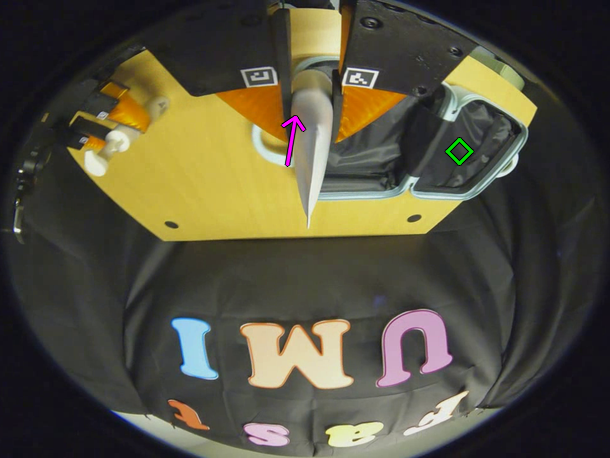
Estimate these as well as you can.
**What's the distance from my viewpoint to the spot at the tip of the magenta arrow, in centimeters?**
9.1cm

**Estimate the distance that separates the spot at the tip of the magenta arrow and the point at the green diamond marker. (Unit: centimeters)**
39.0cm

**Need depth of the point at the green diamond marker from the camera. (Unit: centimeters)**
29.3cm

